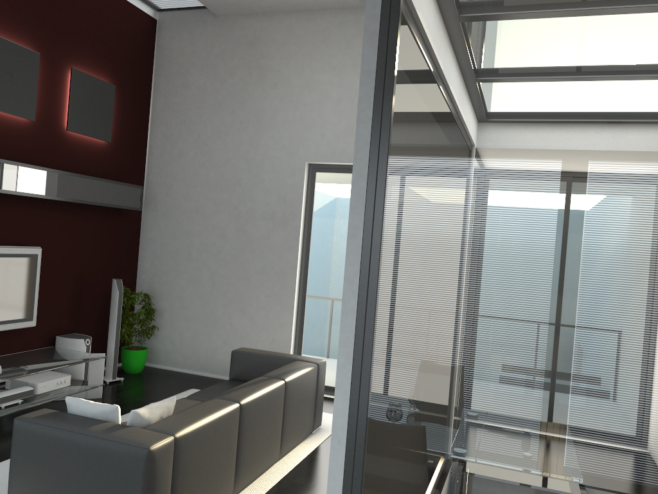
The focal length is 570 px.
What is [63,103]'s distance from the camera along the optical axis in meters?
6.09

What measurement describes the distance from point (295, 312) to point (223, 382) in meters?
1.63

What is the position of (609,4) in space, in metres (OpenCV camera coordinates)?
(0.77, -0.66, 1.56)

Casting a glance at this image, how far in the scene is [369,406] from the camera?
1.75 meters

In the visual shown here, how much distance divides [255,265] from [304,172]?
1.28 metres

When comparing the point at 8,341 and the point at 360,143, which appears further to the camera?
the point at 8,341

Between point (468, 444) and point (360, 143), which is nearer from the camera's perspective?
point (468, 444)

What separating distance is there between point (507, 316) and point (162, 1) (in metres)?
6.88

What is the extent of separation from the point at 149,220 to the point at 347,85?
3096 millimetres

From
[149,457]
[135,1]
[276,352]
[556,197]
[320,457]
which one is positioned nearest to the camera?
[556,197]

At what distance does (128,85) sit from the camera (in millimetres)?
7031

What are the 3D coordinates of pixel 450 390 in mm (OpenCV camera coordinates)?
(358, 422, 1673)

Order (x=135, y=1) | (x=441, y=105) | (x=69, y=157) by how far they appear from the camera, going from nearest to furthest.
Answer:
(x=441, y=105)
(x=69, y=157)
(x=135, y=1)

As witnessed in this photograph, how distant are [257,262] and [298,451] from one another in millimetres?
2689

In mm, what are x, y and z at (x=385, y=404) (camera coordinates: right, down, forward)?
(171, 479, 1736)

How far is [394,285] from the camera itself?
1.73m

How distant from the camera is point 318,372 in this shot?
5.24 meters

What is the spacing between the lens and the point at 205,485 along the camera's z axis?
11.2 ft

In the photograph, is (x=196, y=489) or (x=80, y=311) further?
(x=80, y=311)

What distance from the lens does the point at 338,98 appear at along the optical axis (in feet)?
21.7

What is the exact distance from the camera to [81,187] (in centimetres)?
602

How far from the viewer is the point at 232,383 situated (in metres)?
5.34

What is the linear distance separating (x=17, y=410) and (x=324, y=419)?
2765mm
